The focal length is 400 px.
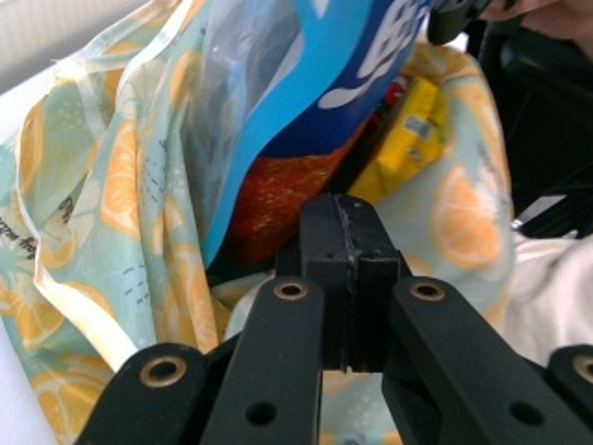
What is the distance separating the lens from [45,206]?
14.7cm

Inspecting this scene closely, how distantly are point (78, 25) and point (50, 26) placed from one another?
0.077 feet

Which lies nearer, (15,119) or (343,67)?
(343,67)

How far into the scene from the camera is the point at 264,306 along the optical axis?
0.07 metres

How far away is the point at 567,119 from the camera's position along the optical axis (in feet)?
1.36

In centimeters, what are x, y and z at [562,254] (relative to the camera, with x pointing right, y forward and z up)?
(19.2, 29.0, -2.3)

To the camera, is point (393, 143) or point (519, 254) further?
point (519, 254)

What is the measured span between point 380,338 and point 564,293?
226mm

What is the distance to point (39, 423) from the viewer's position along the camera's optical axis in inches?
5.51

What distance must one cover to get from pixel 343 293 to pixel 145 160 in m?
0.09

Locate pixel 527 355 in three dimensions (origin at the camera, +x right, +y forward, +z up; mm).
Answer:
(133, 232, -77)

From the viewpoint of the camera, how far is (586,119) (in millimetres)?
389

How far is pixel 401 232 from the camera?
0.12 m

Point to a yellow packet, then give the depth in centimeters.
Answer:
(414,139), 13.1 centimeters

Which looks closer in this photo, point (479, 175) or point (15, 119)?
point (479, 175)

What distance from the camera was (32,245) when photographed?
0.489ft

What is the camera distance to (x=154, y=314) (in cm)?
12.1

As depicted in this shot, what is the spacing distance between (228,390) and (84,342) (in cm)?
10.8
